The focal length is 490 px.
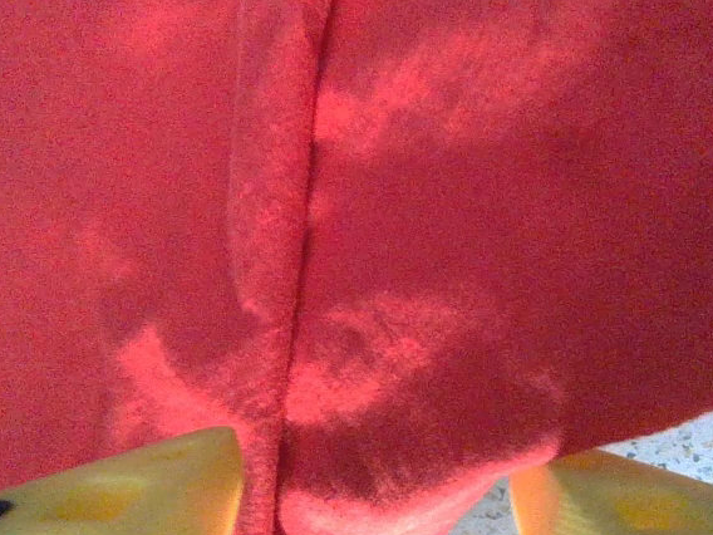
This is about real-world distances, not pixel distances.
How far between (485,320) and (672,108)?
0.06m

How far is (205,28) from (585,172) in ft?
0.43

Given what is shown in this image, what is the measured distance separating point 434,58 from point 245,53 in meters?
0.06

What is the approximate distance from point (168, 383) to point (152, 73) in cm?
10.7

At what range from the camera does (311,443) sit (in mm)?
114

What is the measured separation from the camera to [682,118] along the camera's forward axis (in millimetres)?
96

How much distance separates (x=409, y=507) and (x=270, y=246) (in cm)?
7.0

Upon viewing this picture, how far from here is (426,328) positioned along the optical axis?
107mm

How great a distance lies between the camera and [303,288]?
127 mm

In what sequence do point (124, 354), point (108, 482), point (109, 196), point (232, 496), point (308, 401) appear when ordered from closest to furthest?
point (108, 482)
point (232, 496)
point (308, 401)
point (124, 354)
point (109, 196)

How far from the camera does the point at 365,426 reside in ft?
0.36

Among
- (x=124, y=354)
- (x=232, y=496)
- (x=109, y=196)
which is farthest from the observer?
(x=109, y=196)

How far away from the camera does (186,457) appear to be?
77 mm

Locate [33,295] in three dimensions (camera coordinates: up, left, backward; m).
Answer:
(-0.010, 0.118, -0.180)

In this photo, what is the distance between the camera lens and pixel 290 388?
4.77 inches

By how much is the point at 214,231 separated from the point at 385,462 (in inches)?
3.32

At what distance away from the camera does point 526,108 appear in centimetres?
11.0

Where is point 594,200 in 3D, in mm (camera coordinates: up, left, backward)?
(14, -49, -99)

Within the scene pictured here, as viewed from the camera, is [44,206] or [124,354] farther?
[44,206]

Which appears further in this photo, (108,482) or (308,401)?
(308,401)

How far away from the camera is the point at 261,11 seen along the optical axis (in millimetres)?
139

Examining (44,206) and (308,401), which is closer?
(308,401)

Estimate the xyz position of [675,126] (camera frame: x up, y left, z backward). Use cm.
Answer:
(2.8, -6.4, -9.6)
